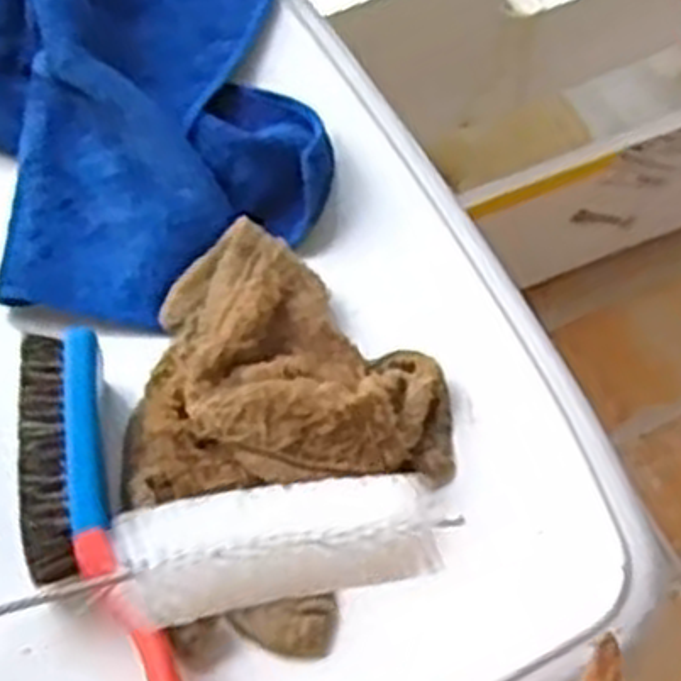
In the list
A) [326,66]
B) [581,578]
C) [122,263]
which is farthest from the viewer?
[326,66]

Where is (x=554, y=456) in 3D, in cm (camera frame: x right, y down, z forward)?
(7.5, 4.1, 43.9)

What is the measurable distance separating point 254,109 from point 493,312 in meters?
0.14

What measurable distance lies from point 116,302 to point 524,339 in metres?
0.15

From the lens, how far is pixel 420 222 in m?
0.50

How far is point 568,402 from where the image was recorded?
1.484 feet

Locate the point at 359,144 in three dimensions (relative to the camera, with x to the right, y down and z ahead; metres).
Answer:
(0.008, -0.080, 0.520)

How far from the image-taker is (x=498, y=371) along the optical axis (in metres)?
0.46

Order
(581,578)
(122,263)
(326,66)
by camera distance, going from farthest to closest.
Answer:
(326,66), (122,263), (581,578)

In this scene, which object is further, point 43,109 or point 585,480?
point 43,109

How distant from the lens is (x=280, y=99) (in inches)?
20.80

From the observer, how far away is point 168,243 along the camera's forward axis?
19.15 inches

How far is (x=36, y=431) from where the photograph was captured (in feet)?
1.39

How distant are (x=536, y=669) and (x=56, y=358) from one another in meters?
0.19

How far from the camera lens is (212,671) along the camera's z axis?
40.6cm

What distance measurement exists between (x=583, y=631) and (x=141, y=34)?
12.60 inches

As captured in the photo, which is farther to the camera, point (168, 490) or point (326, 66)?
point (326, 66)

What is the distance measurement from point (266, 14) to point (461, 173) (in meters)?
0.45

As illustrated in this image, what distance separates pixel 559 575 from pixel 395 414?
0.08 meters

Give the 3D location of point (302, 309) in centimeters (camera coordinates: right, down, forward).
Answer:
(-1.4, -1.1, 45.8)

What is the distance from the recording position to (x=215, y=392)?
42.3 cm

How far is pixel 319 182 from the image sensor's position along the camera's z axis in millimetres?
488

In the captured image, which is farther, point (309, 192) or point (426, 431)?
point (309, 192)
